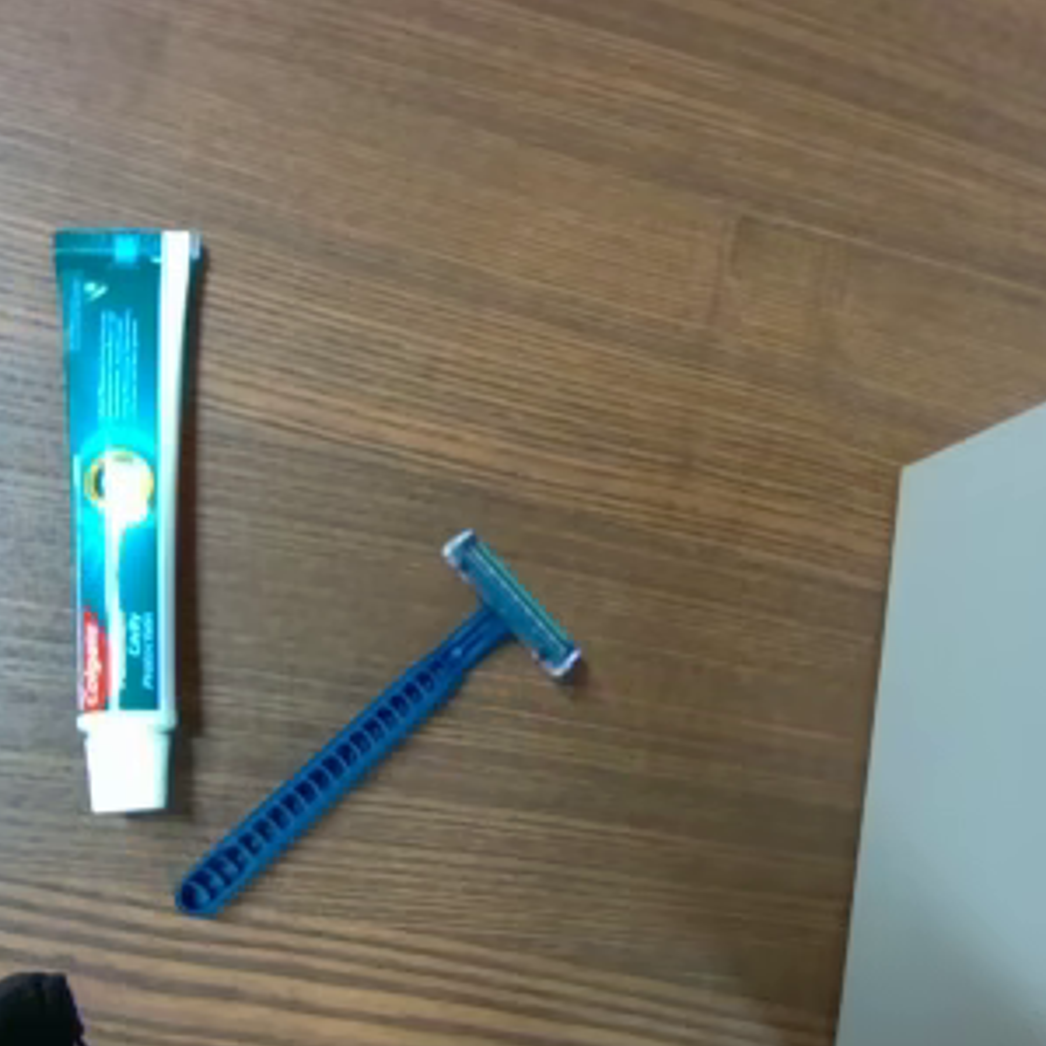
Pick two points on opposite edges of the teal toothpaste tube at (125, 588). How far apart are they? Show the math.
True size ≈ 14.1 cm
Endpoints: (125, 232), (125, 809)
Size in the image = 809 - 232 = 577 px
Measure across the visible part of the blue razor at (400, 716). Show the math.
True size ≈ 10.9 cm
Endpoints: (202, 915), (524, 593)
Size in the image = √((524 - 202)² + (915 - 593)²) = 455 px
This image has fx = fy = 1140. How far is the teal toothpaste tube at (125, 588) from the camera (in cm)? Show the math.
Distance from the camera = focal length · true size / size in the image = 1140 · 14.1 / 577 = 27.9 cm
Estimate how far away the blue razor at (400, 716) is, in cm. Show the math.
Distance from the camera = focal length · true size / size in the image = 1140 · 10.9 / 455 = 27.3 cm
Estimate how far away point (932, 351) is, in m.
0.351
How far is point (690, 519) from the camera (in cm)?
32.1
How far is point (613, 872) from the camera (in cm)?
30.4
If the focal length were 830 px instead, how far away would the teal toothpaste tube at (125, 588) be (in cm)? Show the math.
Distance from the camera = focal length · true size / size in the image = 830 · 14.1 / 577 = 20.3 cm
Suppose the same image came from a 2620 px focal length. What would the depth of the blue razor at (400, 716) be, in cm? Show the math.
Distance from the camera = focal length · true size / size in the image = 2620 · 10.9 / 455 = 62.8 cm
